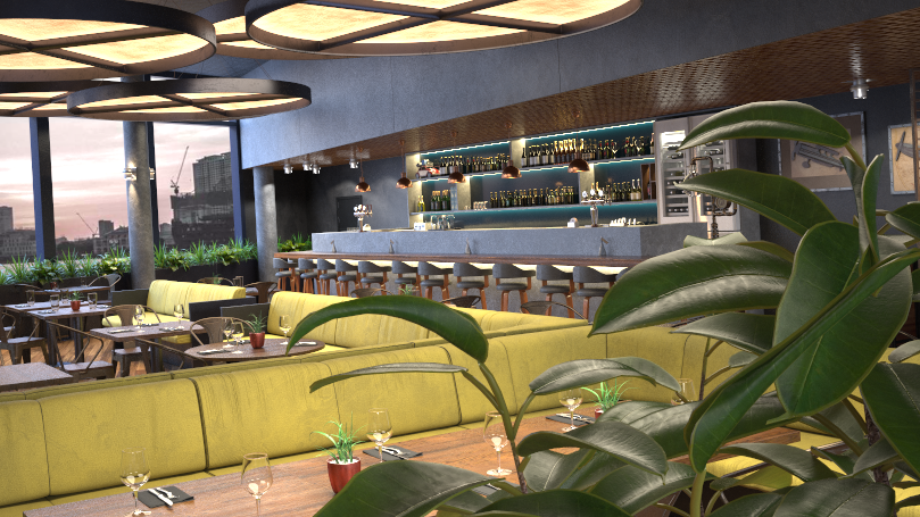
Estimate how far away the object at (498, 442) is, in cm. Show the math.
Edges: (492, 412), (499, 477)
True size ≈ 22.7 cm
Size in pixels = √((499 - 492)² + (477 - 412)²) = 65 px
Focal length ≈ 1010 px
Distance from the camera = focal length · true size / size in pixels = 1010 · 22.7 / 65 = 352.7 cm
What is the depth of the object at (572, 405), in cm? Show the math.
Edges: (562, 391), (573, 428)
True size ≈ 15.7 cm
Size in pixels = √((573 - 562)² + (428 - 391)²) = 39 px
Distance from the camera = focal length · true size / size in pixels = 1010 · 15.7 / 39 = 406.6 cm
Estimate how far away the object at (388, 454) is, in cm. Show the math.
Edges: (369, 455), (419, 452)
True size ≈ 18.8 cm
Size in pixels = √((419 - 369)² + (455 - 452)²) = 50 px
Distance from the camera = focal length · true size / size in pixels = 1010 · 18.8 / 50 = 379.8 cm
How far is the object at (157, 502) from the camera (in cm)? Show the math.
Edges: (138, 500), (188, 493)
True size ≈ 16.9 cm
Size in pixels = √((188 - 138)² + (500 - 493)²) = 50 px
Distance from the camera = focal length · true size / size in pixels = 1010 · 16.9 / 50 = 341.4 cm
